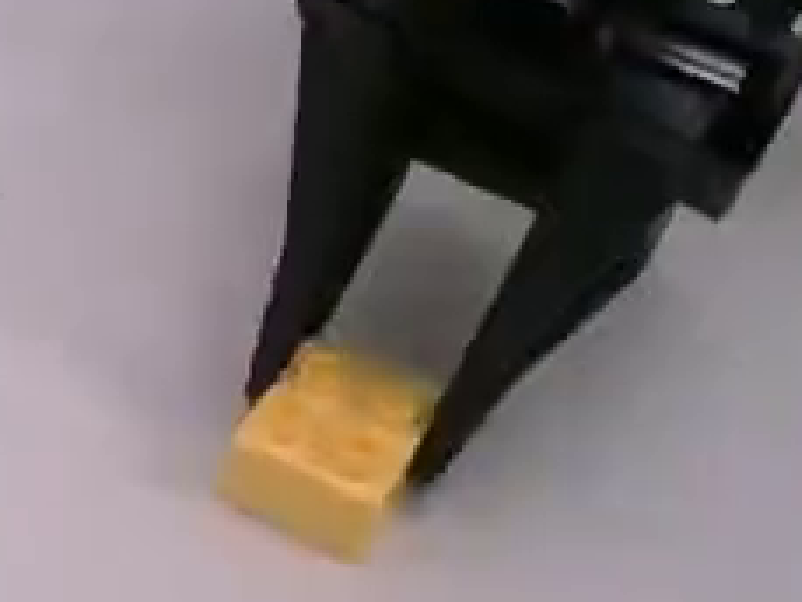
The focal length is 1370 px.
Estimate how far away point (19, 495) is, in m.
0.279
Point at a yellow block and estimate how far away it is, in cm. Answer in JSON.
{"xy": [327, 442], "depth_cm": 26.9}
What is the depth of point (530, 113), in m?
0.275
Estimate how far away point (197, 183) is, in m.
0.354
